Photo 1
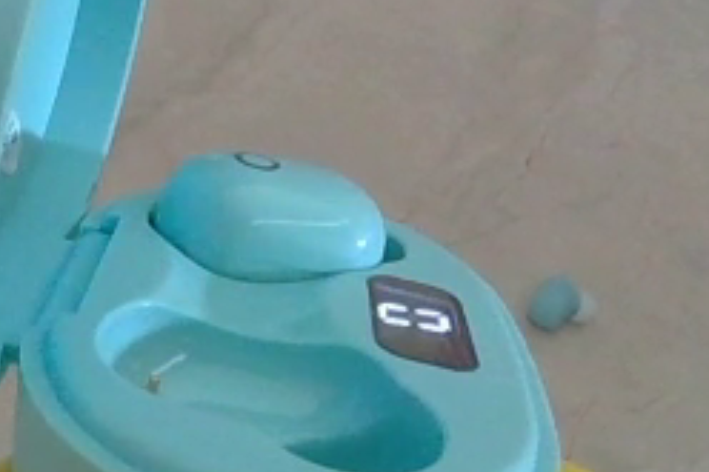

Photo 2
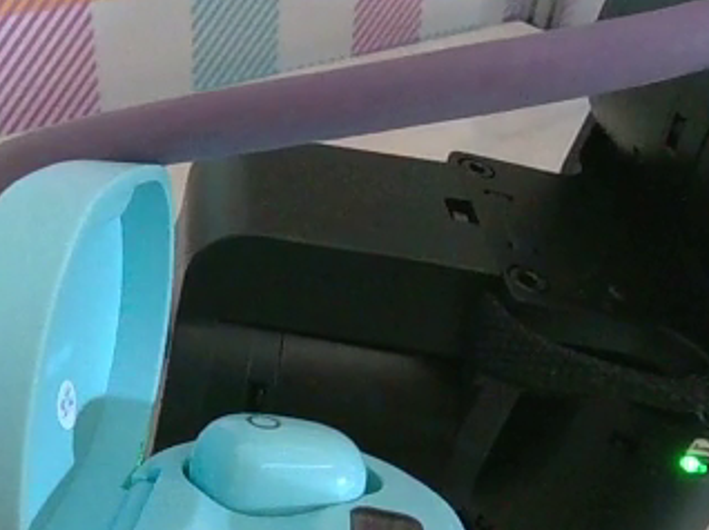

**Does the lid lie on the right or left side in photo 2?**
left

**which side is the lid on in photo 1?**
left

